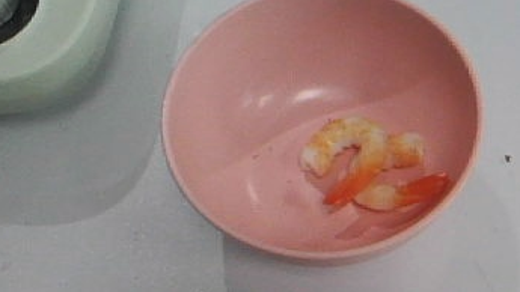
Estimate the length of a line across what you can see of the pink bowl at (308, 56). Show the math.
Real span ≈ 13.2 cm
Opposite edges: (163, 123), (480, 123)
Span in pixels = 480 - 163 = 317 px
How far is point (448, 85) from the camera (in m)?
0.333
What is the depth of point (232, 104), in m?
0.347
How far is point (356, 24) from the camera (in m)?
0.349
